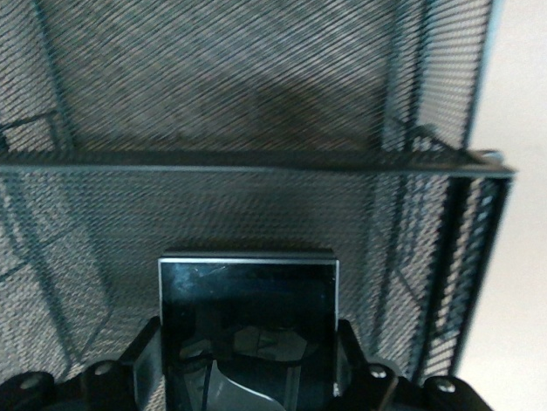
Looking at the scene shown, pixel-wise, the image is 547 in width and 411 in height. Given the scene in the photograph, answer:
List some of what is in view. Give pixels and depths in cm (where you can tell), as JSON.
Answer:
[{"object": "black flip phone", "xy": [248, 334], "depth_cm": 14.4}, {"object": "mesh divider", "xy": [256, 161]}]

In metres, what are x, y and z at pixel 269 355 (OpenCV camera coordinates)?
(-0.002, 0.065, 0.144)

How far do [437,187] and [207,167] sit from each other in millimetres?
108

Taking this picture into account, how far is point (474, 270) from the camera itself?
0.430 ft

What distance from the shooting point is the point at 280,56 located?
0.233 metres

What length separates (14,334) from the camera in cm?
22.6

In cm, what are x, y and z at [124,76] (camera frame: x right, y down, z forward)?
(-10.6, -9.2, 24.0)

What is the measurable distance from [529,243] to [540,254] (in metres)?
0.017

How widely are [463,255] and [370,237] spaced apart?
144 mm

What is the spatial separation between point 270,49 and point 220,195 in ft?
0.378

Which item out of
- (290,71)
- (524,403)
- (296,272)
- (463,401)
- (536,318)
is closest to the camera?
(463,401)

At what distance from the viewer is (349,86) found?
0.783ft

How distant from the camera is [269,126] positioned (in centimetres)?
25.2

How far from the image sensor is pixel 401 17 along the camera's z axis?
0.722ft

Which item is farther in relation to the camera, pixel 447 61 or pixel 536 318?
pixel 536 318

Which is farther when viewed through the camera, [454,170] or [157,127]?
[157,127]

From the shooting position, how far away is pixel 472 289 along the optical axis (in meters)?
0.132

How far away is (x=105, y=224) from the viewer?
0.286 meters
